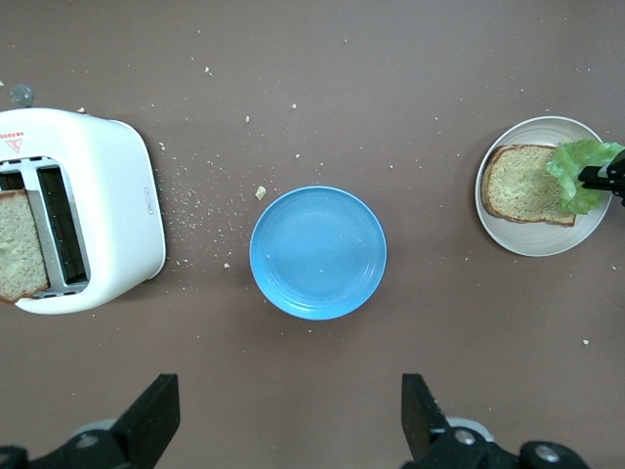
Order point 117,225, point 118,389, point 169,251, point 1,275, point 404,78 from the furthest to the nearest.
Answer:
point 118,389
point 169,251
point 404,78
point 117,225
point 1,275

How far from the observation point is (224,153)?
547mm

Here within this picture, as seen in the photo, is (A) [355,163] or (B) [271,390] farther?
(B) [271,390]

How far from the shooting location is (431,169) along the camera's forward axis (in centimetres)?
55.2

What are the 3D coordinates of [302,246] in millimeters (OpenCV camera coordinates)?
(-20, 12, 564)

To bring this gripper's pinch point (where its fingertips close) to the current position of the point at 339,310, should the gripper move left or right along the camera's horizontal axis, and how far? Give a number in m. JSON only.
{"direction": "right", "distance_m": 0.046}

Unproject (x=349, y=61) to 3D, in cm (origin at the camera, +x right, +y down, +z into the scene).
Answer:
(4.7, -24.8, 52.6)

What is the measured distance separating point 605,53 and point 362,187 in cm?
38.5

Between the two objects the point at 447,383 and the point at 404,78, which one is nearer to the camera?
the point at 404,78

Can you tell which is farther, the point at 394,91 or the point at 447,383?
the point at 447,383

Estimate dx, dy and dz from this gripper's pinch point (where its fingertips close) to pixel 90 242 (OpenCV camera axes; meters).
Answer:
(-0.230, -0.058, 0.237)

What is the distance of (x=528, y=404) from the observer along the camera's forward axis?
617 millimetres

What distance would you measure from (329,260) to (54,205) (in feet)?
1.16

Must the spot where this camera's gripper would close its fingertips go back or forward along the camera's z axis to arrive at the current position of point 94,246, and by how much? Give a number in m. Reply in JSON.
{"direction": "forward", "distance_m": 0.238}

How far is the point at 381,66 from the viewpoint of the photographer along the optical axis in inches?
20.77

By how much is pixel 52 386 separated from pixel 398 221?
24.13 inches

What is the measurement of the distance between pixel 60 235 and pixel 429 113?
49.4 cm

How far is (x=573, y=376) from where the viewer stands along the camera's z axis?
61.0cm

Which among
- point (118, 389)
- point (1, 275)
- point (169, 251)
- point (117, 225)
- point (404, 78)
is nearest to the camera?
point (1, 275)

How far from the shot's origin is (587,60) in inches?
20.76

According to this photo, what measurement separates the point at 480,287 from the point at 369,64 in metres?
0.37

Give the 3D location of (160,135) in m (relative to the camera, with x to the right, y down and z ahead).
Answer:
(-0.223, -0.148, 0.541)

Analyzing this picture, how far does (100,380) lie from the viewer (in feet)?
1.99

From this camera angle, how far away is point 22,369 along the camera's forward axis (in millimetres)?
602

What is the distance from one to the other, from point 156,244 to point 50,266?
136 millimetres

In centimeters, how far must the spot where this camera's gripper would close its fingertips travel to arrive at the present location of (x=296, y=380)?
47.4

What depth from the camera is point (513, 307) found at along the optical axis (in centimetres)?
58.9
